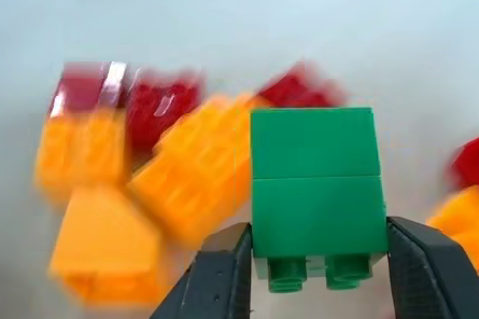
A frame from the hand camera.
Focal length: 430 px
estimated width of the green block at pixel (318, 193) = 31 mm
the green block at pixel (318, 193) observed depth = 99 mm
